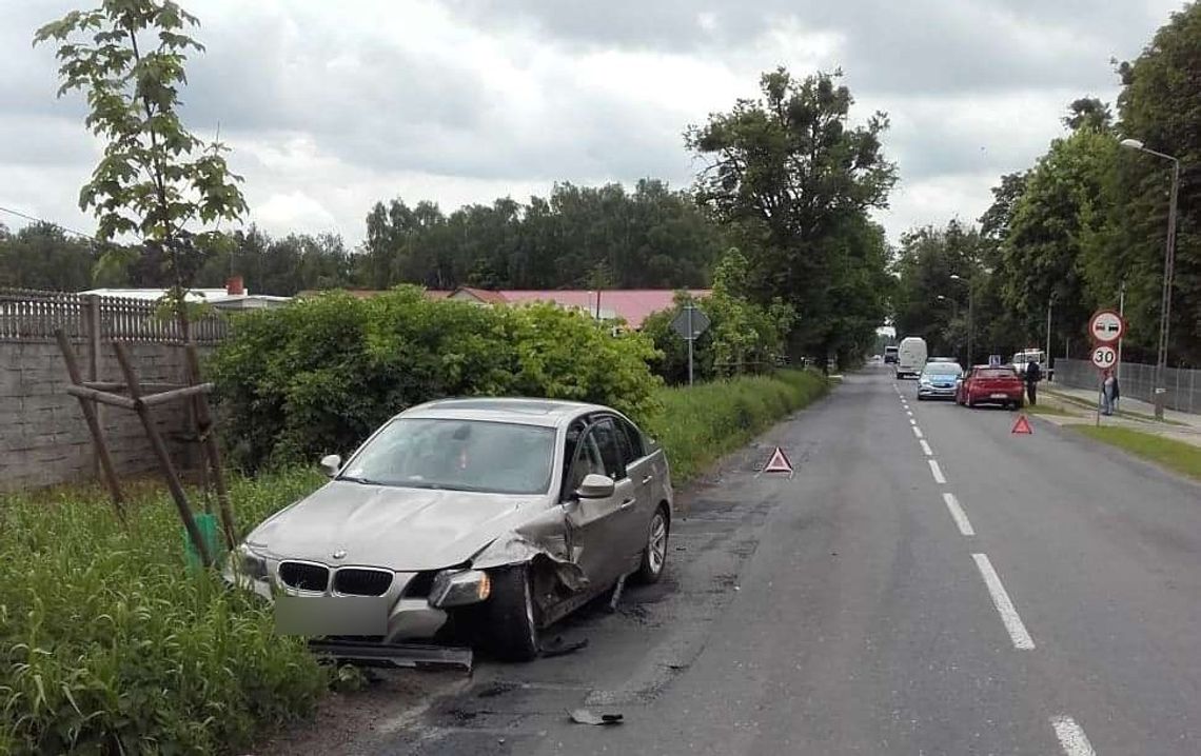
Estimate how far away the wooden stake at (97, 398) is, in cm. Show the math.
Edge pixels: (66, 388), (135, 405)
Physical span ≈ 39.4 cm
Span in pixels = √((135 - 66)² + (405 - 388)²) = 71 px
Focal length ≈ 1130 px
Depth = focal length × physical span / span in pixels = 1130 × 39.4 / 71 = 627.1 cm
